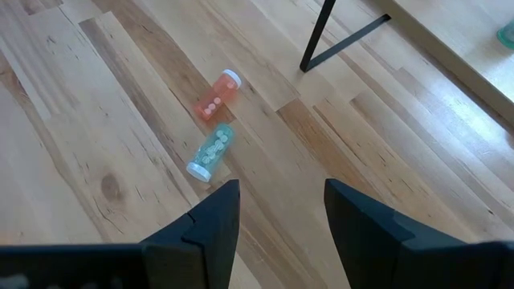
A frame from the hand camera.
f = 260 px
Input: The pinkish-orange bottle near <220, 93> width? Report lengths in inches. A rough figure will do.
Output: 1 inch
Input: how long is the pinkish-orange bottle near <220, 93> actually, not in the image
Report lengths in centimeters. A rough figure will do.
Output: 6 centimeters
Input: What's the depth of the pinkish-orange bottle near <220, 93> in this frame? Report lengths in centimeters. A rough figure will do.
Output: 32 centimeters
